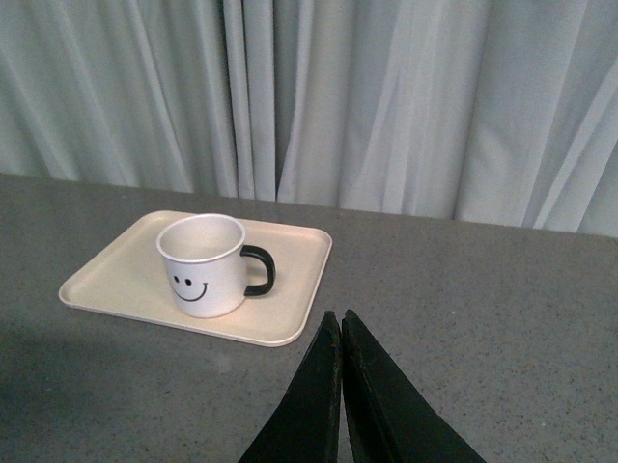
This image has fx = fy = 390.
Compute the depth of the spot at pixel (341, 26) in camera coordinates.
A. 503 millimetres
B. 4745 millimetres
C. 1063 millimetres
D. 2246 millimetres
A.
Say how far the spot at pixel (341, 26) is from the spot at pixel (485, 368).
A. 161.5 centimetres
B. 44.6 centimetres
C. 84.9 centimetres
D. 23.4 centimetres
B.
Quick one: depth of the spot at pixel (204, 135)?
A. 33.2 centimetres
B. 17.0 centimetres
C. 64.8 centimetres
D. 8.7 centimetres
C.
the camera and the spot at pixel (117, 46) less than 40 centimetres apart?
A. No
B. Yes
A.
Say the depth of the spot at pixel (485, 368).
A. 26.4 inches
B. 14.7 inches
B.
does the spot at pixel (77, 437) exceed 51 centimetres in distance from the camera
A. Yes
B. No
B.
